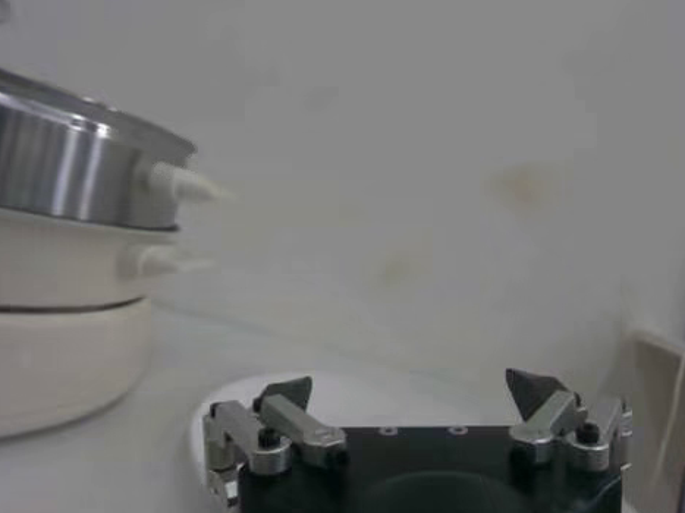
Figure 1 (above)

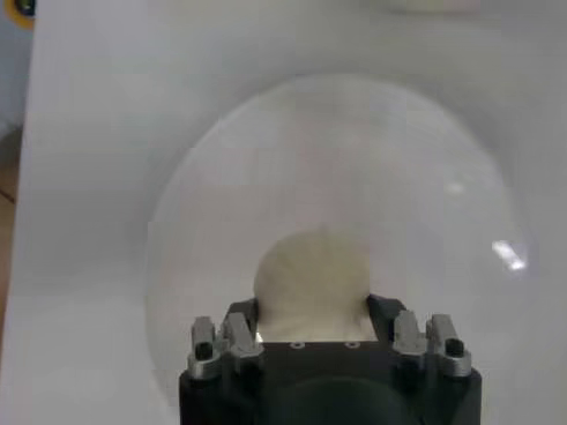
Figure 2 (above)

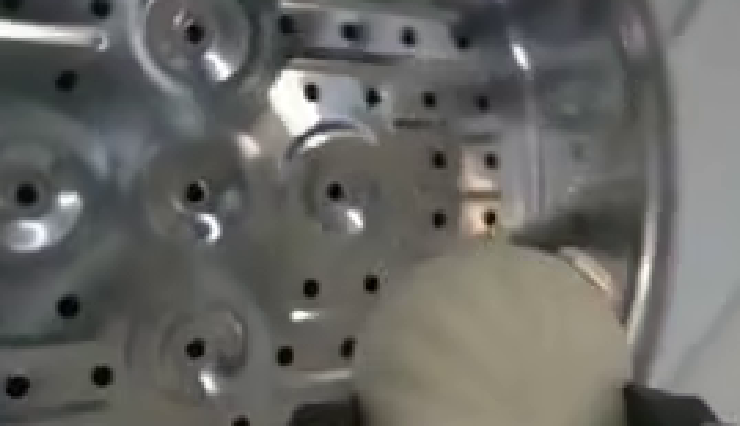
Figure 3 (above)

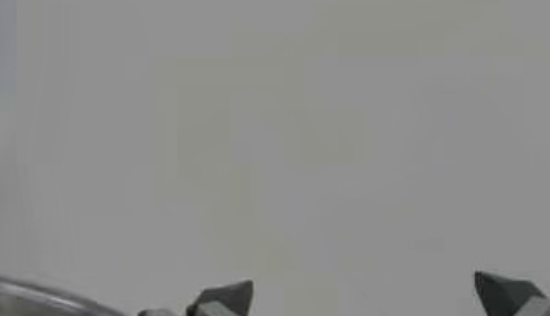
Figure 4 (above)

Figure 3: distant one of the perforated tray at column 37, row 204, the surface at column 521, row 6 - the surface at column 521, row 6
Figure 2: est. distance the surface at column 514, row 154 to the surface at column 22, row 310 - 417 millimeters
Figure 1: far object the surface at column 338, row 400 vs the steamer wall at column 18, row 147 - the surface at column 338, row 400
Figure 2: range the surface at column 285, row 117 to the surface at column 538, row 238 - 271 millimeters
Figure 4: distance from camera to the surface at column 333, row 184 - 633 millimeters
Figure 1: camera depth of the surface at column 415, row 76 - 718 millimeters
